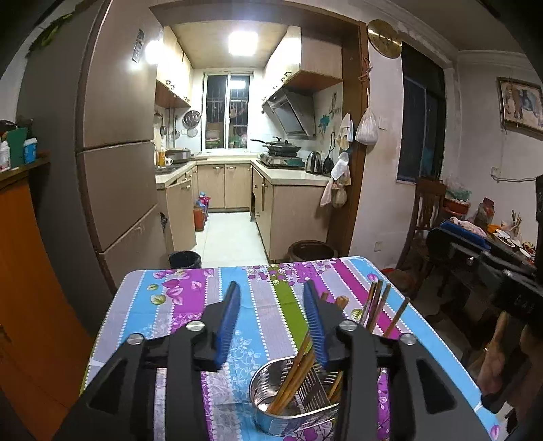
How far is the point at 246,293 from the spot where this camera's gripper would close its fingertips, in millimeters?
386

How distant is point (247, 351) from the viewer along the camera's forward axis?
344mm

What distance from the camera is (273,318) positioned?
42.4 cm

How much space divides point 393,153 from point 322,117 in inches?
31.94

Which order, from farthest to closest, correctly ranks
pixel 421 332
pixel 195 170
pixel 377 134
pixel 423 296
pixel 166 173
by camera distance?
pixel 195 170 → pixel 166 173 → pixel 423 296 → pixel 377 134 → pixel 421 332

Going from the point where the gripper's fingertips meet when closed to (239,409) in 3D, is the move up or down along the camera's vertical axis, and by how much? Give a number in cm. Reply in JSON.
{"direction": "down", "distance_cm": 24.2}

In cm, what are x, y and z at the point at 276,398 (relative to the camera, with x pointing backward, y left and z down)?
(-20.5, -0.8, 21.3)

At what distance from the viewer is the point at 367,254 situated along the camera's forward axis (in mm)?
1638

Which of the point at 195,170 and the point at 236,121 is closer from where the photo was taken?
the point at 195,170

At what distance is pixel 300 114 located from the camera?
6.157 feet

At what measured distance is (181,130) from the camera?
275.5cm

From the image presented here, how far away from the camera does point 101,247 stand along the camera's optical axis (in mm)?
535

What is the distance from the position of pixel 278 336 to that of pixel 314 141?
6.595 ft

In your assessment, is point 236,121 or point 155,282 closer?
point 155,282

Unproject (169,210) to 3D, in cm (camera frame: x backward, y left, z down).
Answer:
(-149.0, 78.5, -16.7)

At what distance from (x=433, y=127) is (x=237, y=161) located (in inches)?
97.24

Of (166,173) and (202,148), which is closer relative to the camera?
(166,173)

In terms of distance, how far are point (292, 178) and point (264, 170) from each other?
44.0 centimetres

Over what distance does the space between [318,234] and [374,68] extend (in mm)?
1466

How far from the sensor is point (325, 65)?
46.92 inches

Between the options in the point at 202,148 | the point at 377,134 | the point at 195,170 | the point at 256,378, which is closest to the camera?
the point at 256,378

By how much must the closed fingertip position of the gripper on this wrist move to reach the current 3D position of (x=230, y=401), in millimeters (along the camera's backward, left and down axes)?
(-117, 64, 236)

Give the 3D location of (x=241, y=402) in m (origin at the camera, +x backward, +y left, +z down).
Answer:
(-0.247, 0.047, 0.271)

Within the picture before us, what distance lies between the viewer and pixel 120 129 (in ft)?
1.89

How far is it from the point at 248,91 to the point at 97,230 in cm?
327.2

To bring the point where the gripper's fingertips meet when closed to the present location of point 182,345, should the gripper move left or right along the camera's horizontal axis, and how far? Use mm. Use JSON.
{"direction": "left", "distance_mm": 32}

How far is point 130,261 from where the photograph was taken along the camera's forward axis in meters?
0.72
